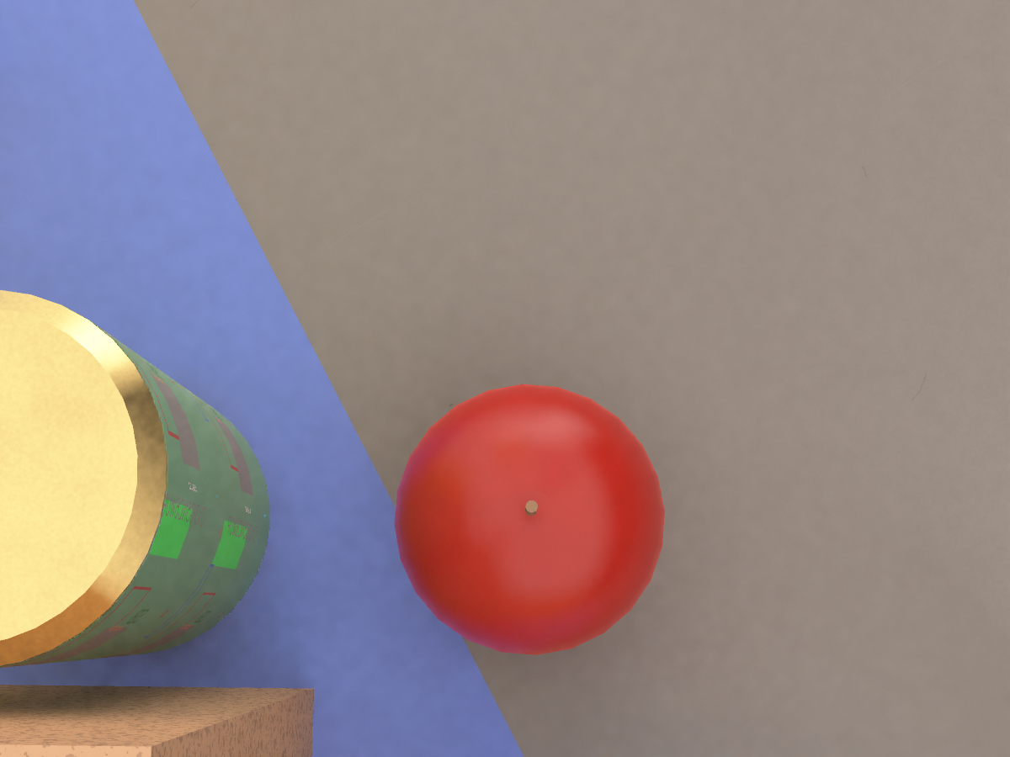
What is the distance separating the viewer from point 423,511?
12.94 inches

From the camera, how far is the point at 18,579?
0.254 meters

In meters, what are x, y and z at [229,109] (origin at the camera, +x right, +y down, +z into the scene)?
(-0.072, -0.070, 0.394)

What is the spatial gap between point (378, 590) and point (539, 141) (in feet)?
0.403

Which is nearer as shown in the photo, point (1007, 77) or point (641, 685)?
point (641, 685)

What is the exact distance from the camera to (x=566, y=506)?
12.62 inches

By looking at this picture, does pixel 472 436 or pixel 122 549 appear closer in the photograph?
pixel 122 549

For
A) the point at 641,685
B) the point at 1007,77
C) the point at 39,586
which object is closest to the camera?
the point at 39,586

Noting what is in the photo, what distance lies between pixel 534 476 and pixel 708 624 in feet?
0.257

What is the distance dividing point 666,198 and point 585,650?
0.385 feet

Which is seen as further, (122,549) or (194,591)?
(194,591)

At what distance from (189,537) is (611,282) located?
0.144 meters

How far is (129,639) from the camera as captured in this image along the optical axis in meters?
0.300

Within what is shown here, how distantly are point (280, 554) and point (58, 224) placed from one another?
104 millimetres

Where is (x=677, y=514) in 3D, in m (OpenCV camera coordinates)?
(0.043, 0.034, 0.377)

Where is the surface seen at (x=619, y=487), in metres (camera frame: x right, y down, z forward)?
(0.025, 0.024, 0.326)

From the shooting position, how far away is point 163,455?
0.260m

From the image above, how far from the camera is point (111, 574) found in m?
0.255

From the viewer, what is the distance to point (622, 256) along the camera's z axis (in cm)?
38.7

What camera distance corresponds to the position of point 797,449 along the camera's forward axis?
37.9cm

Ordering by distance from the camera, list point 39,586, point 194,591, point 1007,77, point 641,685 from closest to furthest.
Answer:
point 39,586
point 194,591
point 641,685
point 1007,77

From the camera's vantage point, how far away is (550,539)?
319 millimetres

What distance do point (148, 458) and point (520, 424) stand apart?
95 millimetres
